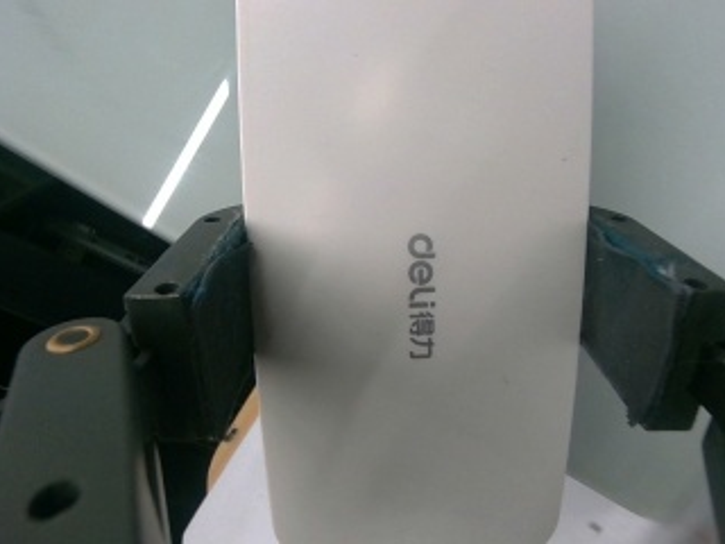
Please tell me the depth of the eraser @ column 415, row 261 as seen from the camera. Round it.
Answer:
10 cm
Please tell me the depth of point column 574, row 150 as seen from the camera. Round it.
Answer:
9 cm
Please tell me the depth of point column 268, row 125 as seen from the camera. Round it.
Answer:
10 cm
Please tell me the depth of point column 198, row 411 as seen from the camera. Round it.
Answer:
8 cm
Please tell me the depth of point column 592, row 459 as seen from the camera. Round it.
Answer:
13 cm
